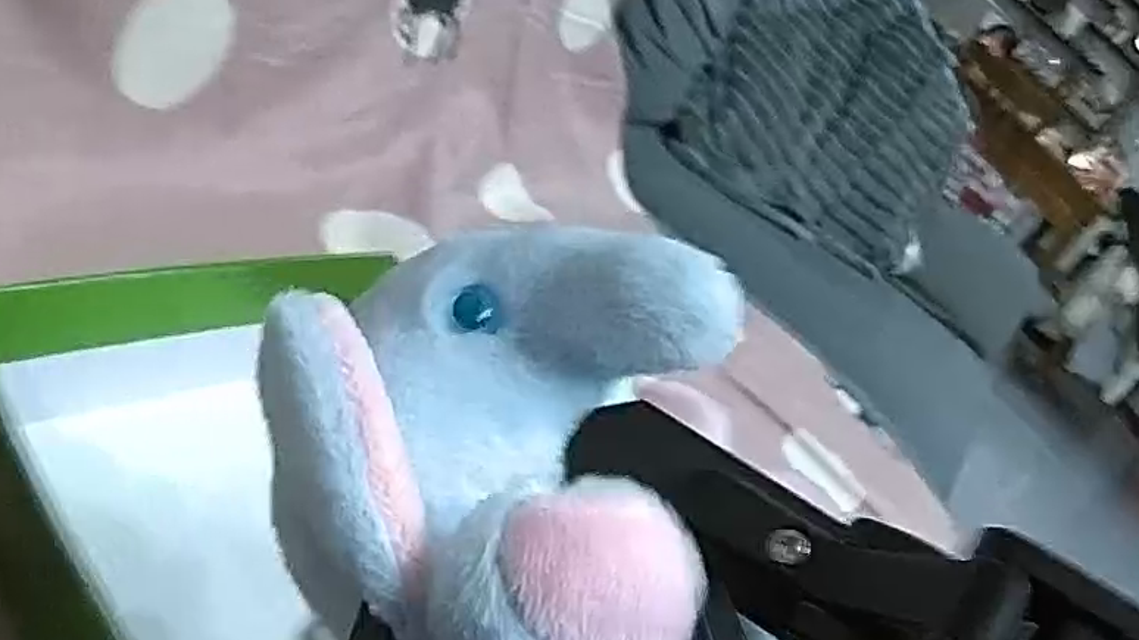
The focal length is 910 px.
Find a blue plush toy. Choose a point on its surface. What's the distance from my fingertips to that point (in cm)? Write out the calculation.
Where the fingertips would meet: pixel (545, 607), depth ~ 13.1 cm
Blue plush toy: pixel (577, 315), depth ~ 12.8 cm
Forward = object depth - fingertip depth = 12.8 - 13.1 = -0.3 cm
Right of the fingertips ~ 0.5 cm
Down from the fingertips ~ -4.3 cm
Straight-line distance = sqrt(forward**2 + right**2 + down**2) = sqrt((-0.3)**2 + 0.5**2 + (-4.3)**2) = 4.3 cm
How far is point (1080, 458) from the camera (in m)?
3.418
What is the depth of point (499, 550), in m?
0.104
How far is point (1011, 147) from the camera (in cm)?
284.3
